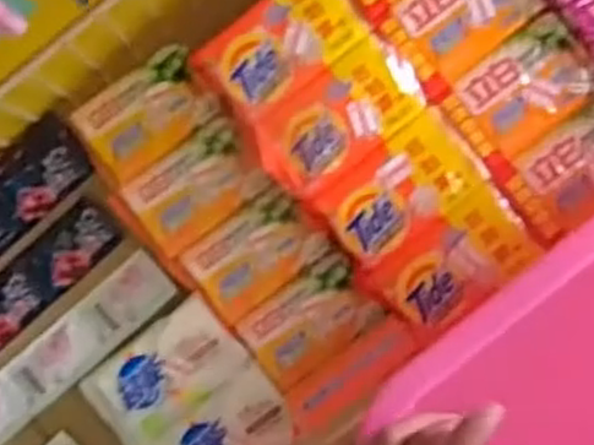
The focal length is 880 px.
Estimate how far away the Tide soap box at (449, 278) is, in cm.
65.6
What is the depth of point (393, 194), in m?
0.640
